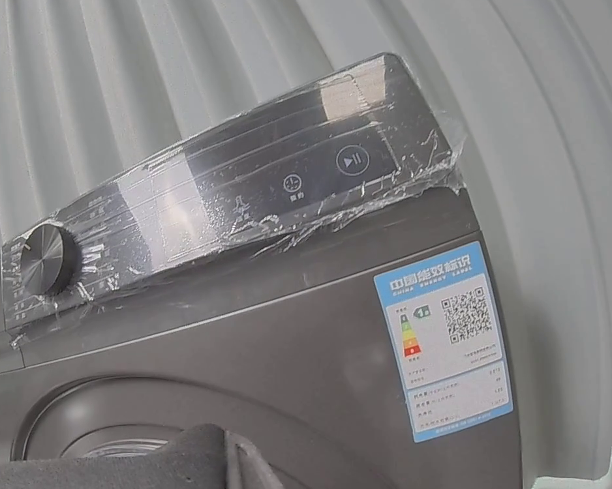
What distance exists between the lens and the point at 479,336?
0.649ft

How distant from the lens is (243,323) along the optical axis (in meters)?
0.210

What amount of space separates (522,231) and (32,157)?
1315 mm

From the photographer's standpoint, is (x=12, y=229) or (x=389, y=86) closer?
(x=389, y=86)

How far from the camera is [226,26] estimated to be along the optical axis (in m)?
0.756

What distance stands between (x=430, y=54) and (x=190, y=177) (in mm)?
733

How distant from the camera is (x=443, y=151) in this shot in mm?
190

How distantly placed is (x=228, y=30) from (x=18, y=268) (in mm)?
773

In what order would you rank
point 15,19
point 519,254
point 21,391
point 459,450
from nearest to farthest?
point 459,450
point 21,391
point 519,254
point 15,19

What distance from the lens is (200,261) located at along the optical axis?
0.205m

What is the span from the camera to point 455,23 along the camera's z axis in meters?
0.676

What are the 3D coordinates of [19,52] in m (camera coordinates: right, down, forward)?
(-0.953, -0.713, 0.816)

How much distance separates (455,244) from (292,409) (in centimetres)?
14.3

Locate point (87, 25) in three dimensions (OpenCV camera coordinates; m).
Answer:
(-0.632, -0.709, 0.800)

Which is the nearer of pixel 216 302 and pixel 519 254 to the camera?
pixel 216 302

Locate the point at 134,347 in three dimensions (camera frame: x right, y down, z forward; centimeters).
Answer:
(-12.2, 7.6, 21.8)

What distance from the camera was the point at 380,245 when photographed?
0.664 feet

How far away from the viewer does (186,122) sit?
787mm

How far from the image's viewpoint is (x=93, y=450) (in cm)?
23.1

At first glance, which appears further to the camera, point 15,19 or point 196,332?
point 15,19

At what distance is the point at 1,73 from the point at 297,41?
109.7 centimetres

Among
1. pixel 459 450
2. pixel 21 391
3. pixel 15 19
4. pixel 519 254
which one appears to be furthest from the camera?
pixel 15 19

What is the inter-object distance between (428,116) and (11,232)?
1176 mm
